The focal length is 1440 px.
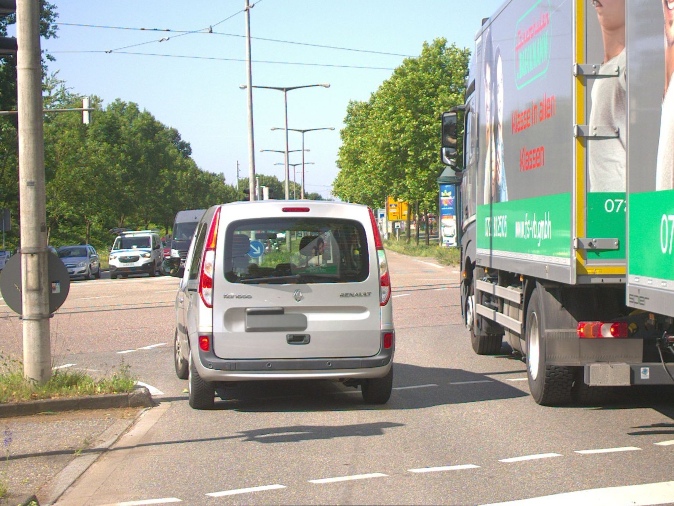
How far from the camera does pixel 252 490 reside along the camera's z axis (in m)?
8.54

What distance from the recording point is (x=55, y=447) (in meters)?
10.3

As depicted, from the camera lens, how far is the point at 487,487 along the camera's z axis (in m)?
8.64

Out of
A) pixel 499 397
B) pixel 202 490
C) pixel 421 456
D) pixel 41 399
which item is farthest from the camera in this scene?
pixel 499 397

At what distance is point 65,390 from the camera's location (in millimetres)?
12355

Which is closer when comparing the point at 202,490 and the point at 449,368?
the point at 202,490

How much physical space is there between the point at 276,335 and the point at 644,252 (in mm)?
4345

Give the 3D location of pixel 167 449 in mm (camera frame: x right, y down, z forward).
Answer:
(-1193, 1373, 10198)

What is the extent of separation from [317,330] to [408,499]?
350 centimetres

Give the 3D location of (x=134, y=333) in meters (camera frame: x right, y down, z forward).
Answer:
(-3.10, 1.22, 22.09)

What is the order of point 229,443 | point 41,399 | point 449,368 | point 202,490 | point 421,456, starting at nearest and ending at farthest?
point 202,490, point 421,456, point 229,443, point 41,399, point 449,368

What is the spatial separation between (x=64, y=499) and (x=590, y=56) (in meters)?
4.53

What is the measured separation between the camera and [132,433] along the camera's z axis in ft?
36.5

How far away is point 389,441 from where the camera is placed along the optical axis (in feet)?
34.6

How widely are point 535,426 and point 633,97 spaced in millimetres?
2754

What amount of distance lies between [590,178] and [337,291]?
2.66m

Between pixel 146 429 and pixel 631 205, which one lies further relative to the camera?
pixel 146 429

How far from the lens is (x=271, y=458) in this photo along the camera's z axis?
9.68 metres

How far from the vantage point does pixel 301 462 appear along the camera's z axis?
950cm

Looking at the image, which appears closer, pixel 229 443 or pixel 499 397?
pixel 229 443

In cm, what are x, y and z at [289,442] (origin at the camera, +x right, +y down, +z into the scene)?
(-34, 135, 1041)

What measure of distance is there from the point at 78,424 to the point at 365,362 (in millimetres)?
2383

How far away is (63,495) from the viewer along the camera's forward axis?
8.53m
